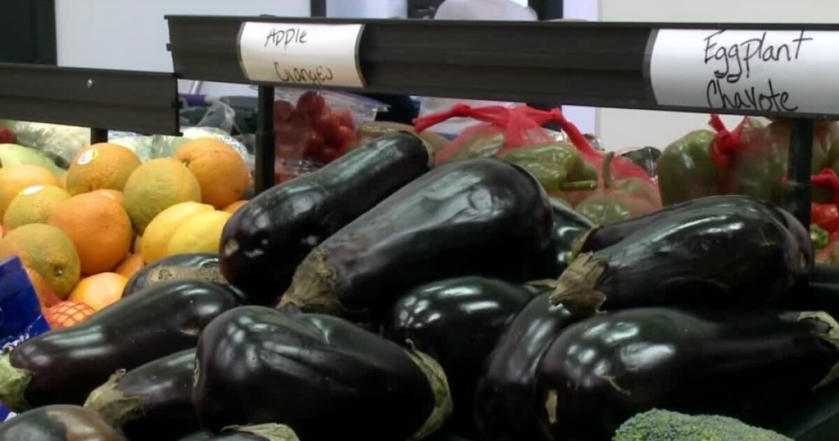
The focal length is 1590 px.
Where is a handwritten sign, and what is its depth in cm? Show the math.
Location: (301, 54)
Edges: (239, 49), (357, 57)
Apparent size = √((357 − 239)² + (57 − 49)²) = 118 px
Real size ≈ 10.3 cm
Depth = focal length × real size / apparent size = 1590 × 10.3 / 118 = 138.8 cm
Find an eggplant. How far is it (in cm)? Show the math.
Location: (429, 239)
Edges: (281, 302), (545, 198)
Apparent size = √((545 − 281)² + (302 − 198)²) = 284 px
Real size ≈ 19.8 cm
Depth = focal length × real size / apparent size = 1590 × 19.8 / 284 = 110.9 cm
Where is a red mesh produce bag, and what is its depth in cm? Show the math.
Location: (487, 133)
Edges: (417, 131), (545, 129)
Apparent size = √((545 − 417)² + (131 − 129)²) = 128 px
Real size ≈ 12.4 cm
Depth = focal length × real size / apparent size = 1590 × 12.4 / 128 = 154.0 cm
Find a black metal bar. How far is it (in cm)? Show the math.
Location: (264, 140)
Edges: (263, 190), (266, 85)
Apparent size = √((266 − 263)² + (190 − 85)²) = 105 px
Real size ≈ 9.9 cm
Depth = focal length × real size / apparent size = 1590 × 9.9 / 105 = 149.9 cm
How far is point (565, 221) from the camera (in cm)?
118.8
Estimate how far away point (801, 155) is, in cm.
117.0
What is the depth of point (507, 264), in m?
1.120
